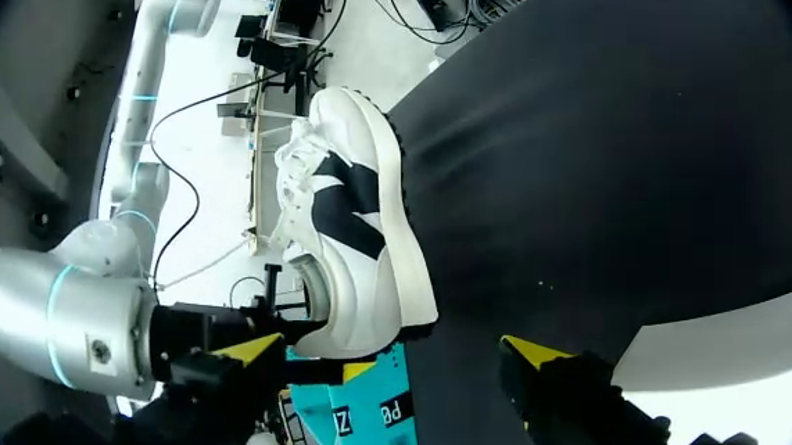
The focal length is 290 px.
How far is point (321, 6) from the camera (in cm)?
333.4
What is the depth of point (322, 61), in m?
3.149
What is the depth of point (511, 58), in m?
0.298
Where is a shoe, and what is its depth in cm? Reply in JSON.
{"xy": [343, 232], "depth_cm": 23.6}
